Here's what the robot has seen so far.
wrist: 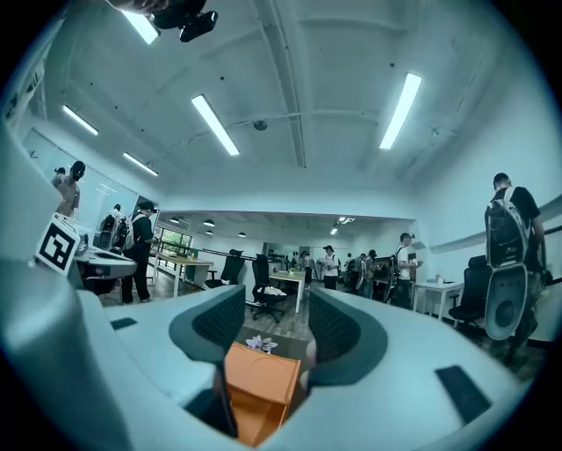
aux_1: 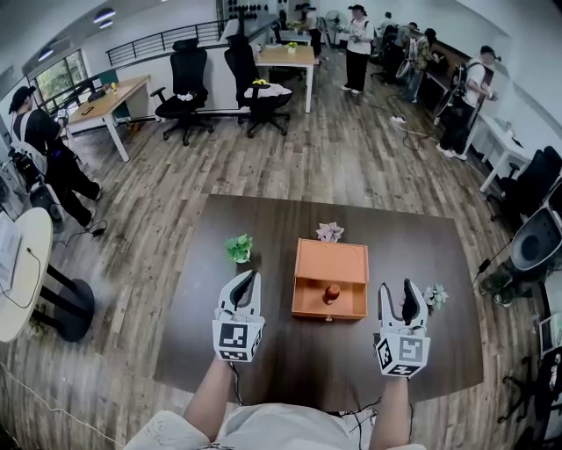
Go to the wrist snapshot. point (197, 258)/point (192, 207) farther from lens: point (192, 207)
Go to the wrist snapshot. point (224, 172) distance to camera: 3.82 m
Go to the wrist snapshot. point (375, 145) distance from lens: 2.20 m
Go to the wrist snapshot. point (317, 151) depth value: 2.76 m
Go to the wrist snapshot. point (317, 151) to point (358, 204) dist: 1.53 m
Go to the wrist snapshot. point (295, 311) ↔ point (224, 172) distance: 4.24 m
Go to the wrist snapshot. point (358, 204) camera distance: 2.70 m
